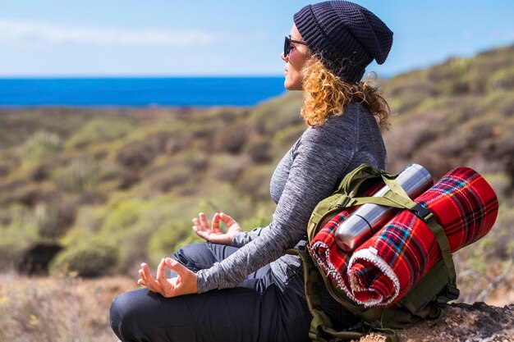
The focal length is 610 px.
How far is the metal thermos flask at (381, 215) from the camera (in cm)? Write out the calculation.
Edge pixels: (336, 244), (427, 169)
Actual span ≈ 37.8 cm
Apparent span = √((427 - 336)² + (244 - 169)²) = 118 px
Depth = focal length × actual span / apparent span = 610 × 37.8 / 118 = 195.4 cm
